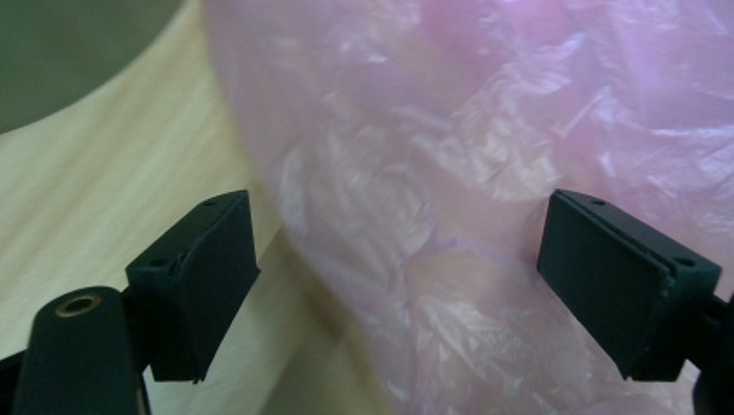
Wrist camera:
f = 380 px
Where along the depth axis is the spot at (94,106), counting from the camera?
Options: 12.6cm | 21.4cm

12.6cm

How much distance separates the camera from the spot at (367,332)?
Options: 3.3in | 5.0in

3.3in

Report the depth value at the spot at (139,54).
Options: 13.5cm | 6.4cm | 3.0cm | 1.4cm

13.5cm

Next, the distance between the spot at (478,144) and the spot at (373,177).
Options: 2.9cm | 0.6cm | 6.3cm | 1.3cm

2.9cm

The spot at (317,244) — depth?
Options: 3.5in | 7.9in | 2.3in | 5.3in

3.5in

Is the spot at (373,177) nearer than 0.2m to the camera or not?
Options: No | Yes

Yes

